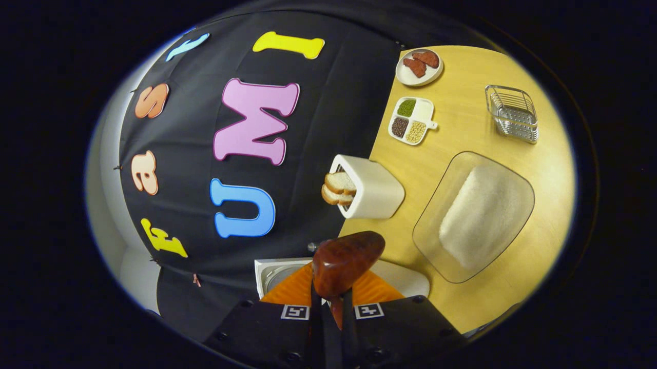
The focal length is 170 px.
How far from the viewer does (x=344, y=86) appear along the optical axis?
548 mm

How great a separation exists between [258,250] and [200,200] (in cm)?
40.2

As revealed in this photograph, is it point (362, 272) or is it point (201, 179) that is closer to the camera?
point (362, 272)

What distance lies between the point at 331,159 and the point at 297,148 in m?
0.15

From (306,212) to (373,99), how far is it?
0.65m

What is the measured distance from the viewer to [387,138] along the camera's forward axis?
527 millimetres

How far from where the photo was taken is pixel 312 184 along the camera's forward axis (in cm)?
69.5

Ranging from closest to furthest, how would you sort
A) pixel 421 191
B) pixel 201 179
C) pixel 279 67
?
1. pixel 421 191
2. pixel 279 67
3. pixel 201 179

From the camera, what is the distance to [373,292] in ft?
0.26

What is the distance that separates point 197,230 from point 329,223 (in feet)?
2.23

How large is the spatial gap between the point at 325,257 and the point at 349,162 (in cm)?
40.5

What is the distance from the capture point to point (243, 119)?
49.3cm

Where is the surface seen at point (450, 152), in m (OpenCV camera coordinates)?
(0.287, -0.095, 0.307)

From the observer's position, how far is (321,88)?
0.53 metres

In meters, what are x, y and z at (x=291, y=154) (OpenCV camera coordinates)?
(-0.148, -0.147, 0.614)

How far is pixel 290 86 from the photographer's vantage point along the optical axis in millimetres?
492

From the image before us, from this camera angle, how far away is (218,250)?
652 mm

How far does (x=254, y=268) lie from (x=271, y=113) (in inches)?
34.73

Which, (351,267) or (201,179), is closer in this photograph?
(351,267)

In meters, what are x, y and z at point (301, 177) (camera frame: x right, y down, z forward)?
(-0.117, -0.049, 0.666)

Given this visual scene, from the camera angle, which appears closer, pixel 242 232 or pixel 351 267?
pixel 351 267

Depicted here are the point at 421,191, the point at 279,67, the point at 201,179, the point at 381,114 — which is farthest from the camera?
the point at 381,114

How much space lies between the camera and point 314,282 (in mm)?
88
